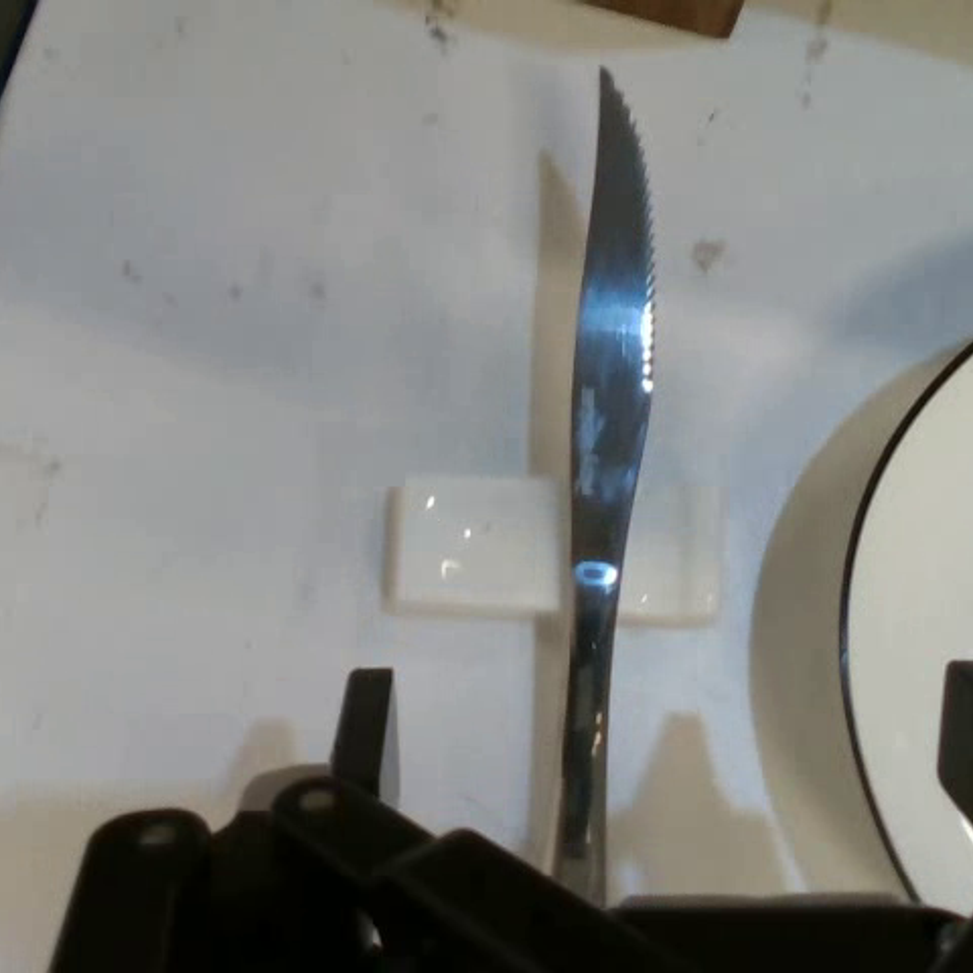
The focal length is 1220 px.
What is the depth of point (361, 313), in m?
0.305
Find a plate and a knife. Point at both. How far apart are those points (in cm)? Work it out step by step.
Plate: at (967, 552), depth ≈ 27.8 cm
Knife: at (615, 313), depth ≈ 29.3 cm
Difference in the image plane ≈ 9.5 cm
Depth difference = 29.3 − 27.8 = 1.5 cm
Distance = √(difference in the image plane² + depth difference²) = √(9.5² + 1.5²) = 9.6 cm
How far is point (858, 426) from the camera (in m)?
0.294
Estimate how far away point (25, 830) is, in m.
0.281
